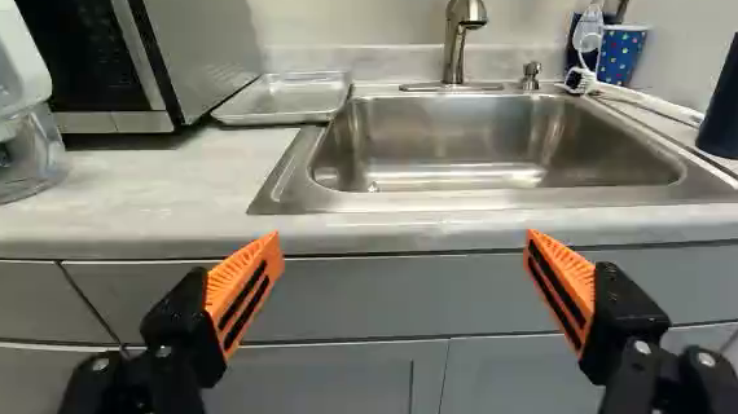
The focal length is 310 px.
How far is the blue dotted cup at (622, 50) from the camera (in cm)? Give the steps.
Actual span ≈ 12.4 cm
Edges: (616, 84), (627, 26)
Span in pixels = √((627 − 616)² + (84 − 26)²) = 59 px
Distance = focal length × actual span / span in pixels = 310 × 12.4 / 59 = 65.2 cm
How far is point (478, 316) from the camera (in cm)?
40.1
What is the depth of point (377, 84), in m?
0.805
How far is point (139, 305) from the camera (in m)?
0.369
